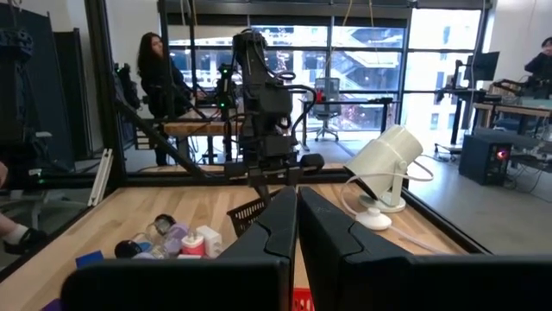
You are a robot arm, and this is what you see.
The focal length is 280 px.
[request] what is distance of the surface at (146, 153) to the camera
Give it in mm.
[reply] Approx. 1846mm.
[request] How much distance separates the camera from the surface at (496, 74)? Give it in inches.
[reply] Approx. 144.3in.
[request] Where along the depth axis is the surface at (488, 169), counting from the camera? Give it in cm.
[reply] Approx. 284.6cm.
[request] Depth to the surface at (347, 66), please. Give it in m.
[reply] Approx. 4.330m.
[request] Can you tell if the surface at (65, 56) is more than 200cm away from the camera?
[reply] Yes.
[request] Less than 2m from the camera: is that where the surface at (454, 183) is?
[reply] No.
